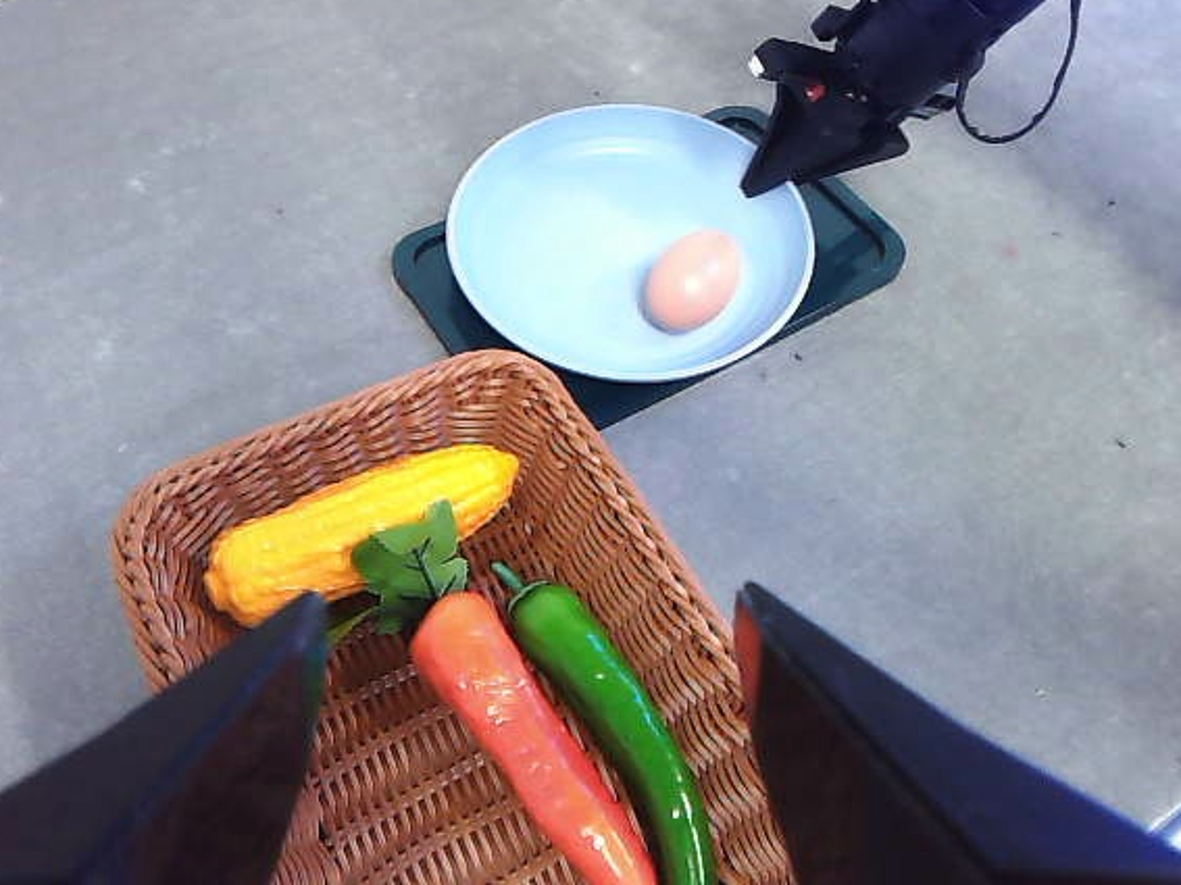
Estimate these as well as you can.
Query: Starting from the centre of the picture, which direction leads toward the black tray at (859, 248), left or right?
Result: right
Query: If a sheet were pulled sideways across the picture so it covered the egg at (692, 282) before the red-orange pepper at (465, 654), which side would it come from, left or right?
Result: right
